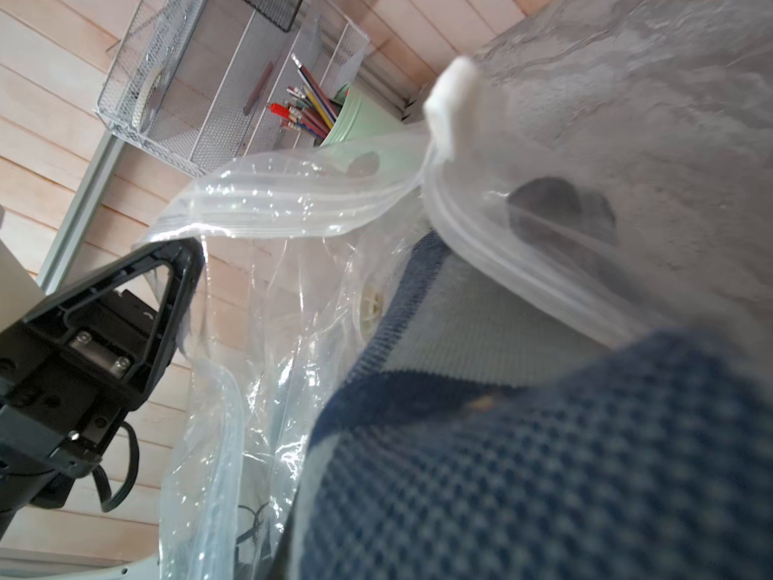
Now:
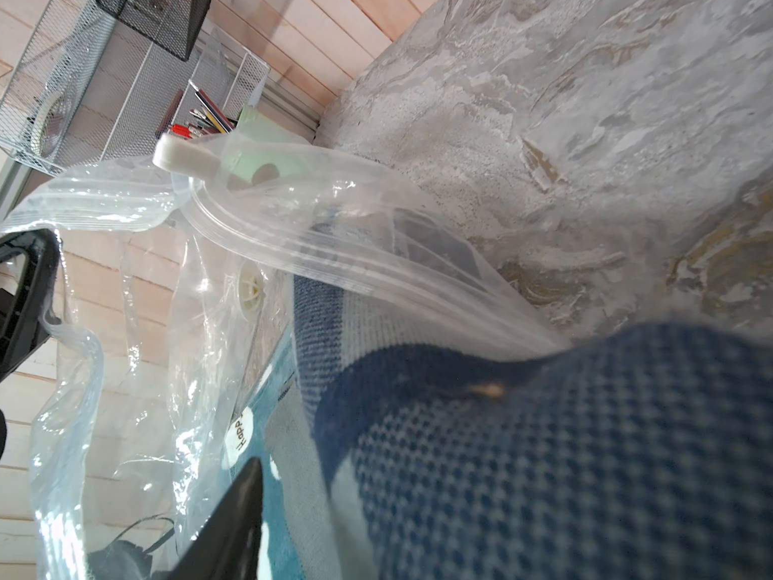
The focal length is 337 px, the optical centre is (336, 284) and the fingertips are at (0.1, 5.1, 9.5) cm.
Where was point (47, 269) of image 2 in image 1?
[190, 284]
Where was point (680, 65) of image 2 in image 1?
out of view
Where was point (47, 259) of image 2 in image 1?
[191, 274]
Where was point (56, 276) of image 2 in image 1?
[196, 290]
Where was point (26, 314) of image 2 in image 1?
[167, 337]
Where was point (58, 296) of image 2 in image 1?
[196, 312]
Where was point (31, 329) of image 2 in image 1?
[170, 351]
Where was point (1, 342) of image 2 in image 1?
[142, 369]
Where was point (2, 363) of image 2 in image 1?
[143, 392]
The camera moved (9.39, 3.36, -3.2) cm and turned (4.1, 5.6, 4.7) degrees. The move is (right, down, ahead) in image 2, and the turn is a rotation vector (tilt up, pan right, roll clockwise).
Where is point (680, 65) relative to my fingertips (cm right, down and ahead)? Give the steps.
Same point in image 1: out of view, so can't triangulate
Depth ≈ 16.9 cm
Right of the camera ≈ 17.3 cm
Down from the camera ≈ -10.2 cm
From the fingertips = (right, down, depth) − fingertips = (17.3, -10.2, 16.9) − (0.1, 5.1, 9.5) = (17.2, -15.3, 7.4) cm
Is that point where the fingertips would close? no
